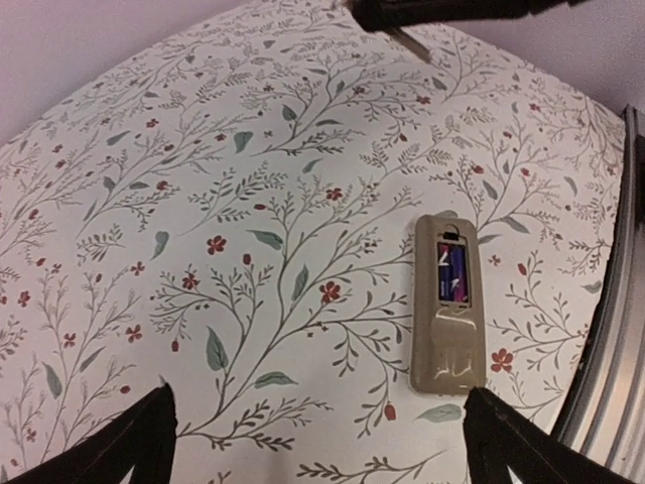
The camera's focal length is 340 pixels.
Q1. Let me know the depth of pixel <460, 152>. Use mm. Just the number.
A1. 314

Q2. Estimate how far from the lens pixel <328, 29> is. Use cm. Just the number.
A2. 47.6

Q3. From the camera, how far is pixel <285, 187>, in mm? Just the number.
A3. 291

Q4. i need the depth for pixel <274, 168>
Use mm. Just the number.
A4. 303

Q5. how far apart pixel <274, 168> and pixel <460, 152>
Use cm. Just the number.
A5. 18.1

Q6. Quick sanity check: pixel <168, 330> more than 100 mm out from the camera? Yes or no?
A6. Yes

